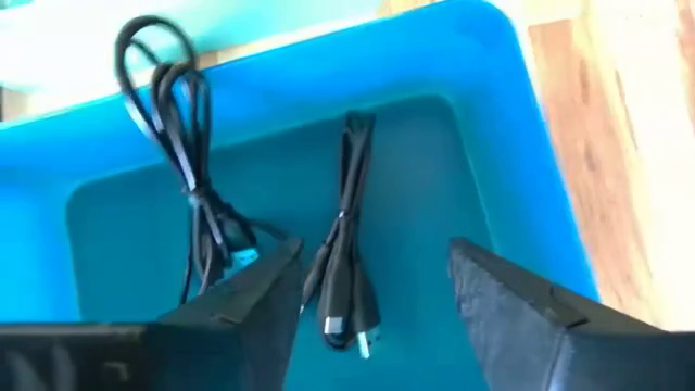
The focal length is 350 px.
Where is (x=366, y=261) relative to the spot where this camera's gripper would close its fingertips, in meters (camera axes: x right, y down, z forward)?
(-0.001, 0.015, 0.081)

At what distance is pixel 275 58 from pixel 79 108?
0.08m

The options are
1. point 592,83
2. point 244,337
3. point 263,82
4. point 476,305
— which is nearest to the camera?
point 244,337

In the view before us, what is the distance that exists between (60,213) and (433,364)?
0.22 m

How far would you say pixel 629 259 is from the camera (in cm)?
18.1

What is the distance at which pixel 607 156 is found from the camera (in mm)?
188

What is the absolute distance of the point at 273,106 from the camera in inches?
6.83

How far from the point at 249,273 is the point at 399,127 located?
14.0cm

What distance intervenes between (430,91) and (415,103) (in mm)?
10

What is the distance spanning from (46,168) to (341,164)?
15.1 centimetres

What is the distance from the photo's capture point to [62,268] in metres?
0.19

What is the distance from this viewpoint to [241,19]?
0.21 meters

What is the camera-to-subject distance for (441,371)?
0.595ft

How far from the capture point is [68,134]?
0.15 m

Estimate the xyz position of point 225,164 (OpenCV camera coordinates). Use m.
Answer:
(-0.072, -0.020, 0.201)

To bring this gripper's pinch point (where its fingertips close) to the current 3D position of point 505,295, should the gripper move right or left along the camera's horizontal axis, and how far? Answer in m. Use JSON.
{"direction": "right", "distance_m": 0.023}

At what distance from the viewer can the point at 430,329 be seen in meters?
0.18

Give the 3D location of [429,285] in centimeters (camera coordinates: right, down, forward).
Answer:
(4.2, 4.6, 18.7)

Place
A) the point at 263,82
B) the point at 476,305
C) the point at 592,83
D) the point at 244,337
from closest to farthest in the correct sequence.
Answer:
the point at 244,337, the point at 476,305, the point at 263,82, the point at 592,83

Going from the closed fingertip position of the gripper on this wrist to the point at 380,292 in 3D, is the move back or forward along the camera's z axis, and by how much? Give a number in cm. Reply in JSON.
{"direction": "forward", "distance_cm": 7.9}

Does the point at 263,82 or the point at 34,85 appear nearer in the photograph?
the point at 263,82

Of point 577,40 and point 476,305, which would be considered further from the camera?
point 577,40

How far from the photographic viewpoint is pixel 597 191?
0.19 metres

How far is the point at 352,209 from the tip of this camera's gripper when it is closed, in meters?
0.07

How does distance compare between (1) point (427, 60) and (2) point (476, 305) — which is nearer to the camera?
(2) point (476, 305)

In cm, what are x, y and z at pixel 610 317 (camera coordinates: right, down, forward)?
(4.5, 2.1, 6.0)

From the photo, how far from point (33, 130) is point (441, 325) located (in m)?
0.21
